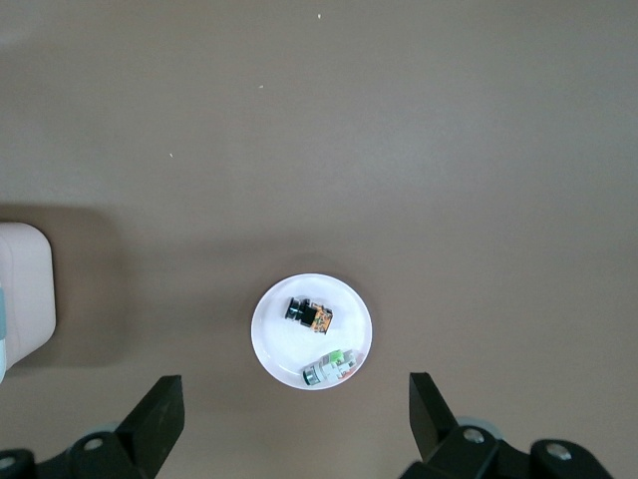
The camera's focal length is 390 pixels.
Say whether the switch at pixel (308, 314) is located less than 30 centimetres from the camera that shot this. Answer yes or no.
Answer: no
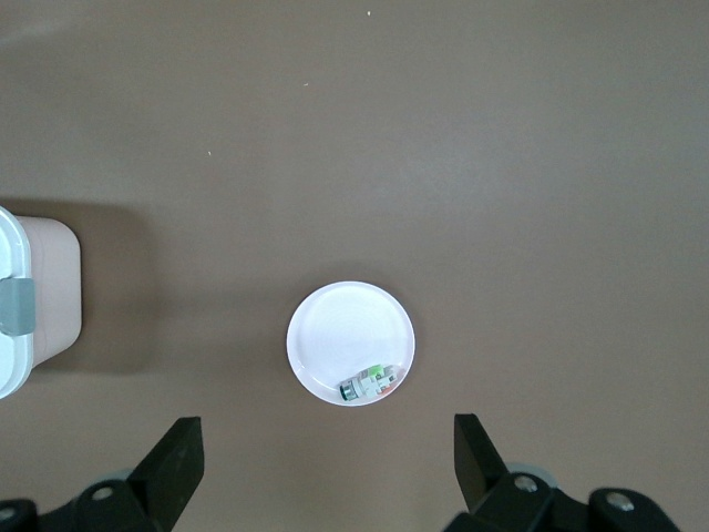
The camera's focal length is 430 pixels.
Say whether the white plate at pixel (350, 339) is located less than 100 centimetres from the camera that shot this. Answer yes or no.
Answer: yes
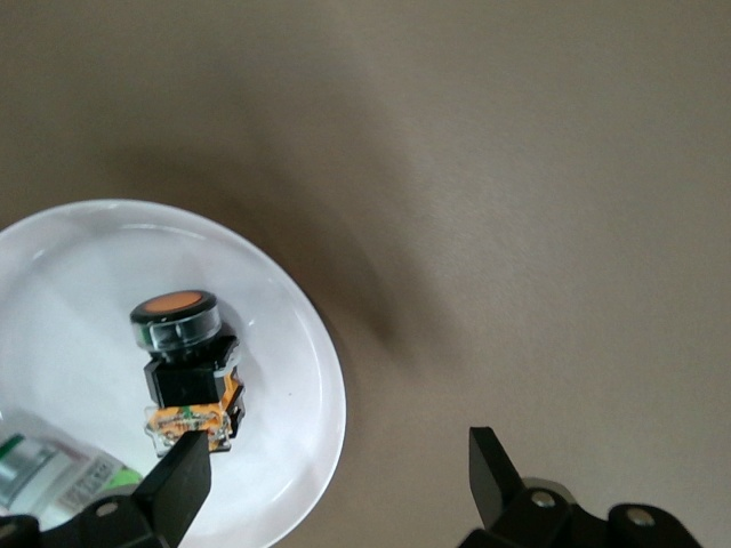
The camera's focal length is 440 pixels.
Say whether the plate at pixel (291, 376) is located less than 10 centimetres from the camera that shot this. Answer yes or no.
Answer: no
